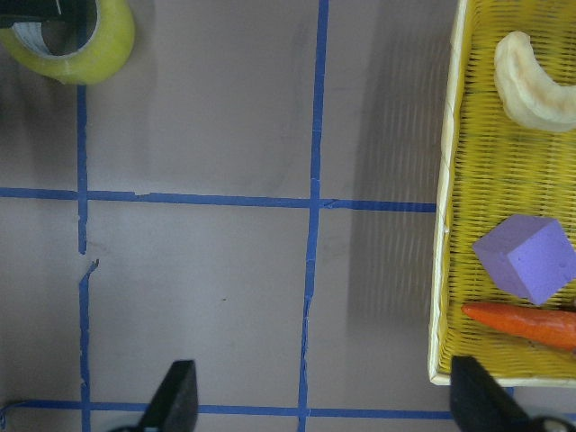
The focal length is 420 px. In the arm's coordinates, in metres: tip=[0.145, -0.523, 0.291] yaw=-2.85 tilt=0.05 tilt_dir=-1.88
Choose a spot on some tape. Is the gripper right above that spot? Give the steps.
Tape: at (96, 60)
Spot straight below the gripper: (295, 254)
Error right in the image ≈ -0.179 m
Error up in the image ≈ 0.194 m
Image right, in the arm's axes = (cos(yaw), sin(yaw)) = (cos(-2.85), sin(-2.85)) = (-0.958, -0.287)
Image up, in the arm's axes = (-sin(yaw), cos(yaw)) = (0.287, -0.958)
Move = error right × image right + error up × image up = -0.179 × (-0.958, -0.287) + 0.194 × (0.287, -0.958) = (0.227, -0.134) m
Target = tip + move = (0.145, -0.523) + (0.227, -0.134) = (0.372, -0.657) m
Length of the move = √(0.227² + (-0.134)²) = 0.264 m
Lined up (within 0.02 m)? 0.264 ≥ 0.02, so no
